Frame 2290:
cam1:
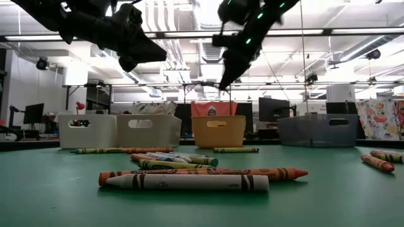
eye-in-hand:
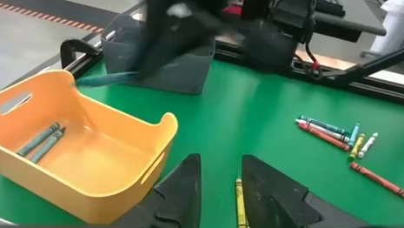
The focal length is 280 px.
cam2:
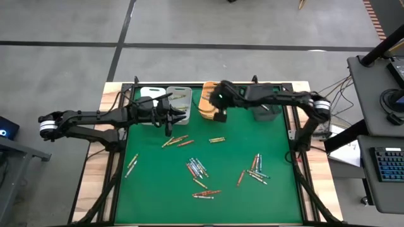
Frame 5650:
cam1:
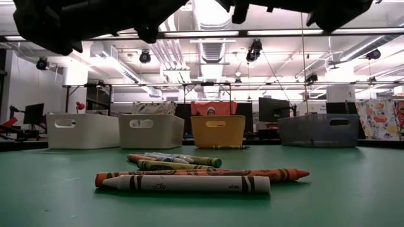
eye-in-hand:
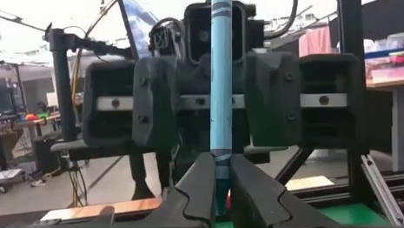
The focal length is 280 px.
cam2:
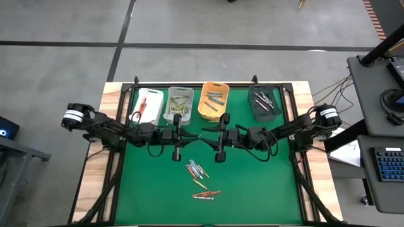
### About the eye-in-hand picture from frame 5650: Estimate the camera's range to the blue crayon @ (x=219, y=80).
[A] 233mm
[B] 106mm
[B] 106mm

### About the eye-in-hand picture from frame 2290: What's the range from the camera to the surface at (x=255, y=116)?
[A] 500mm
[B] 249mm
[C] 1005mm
[A] 500mm

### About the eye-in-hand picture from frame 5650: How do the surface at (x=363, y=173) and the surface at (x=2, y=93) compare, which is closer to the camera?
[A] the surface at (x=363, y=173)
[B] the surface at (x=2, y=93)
[A] the surface at (x=363, y=173)

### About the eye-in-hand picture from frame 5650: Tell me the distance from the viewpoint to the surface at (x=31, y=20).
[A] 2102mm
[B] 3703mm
[B] 3703mm

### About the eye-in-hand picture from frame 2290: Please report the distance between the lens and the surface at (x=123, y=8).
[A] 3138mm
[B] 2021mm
[A] 3138mm

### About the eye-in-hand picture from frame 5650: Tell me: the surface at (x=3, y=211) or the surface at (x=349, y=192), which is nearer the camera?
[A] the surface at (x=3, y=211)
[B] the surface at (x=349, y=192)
[B] the surface at (x=349, y=192)

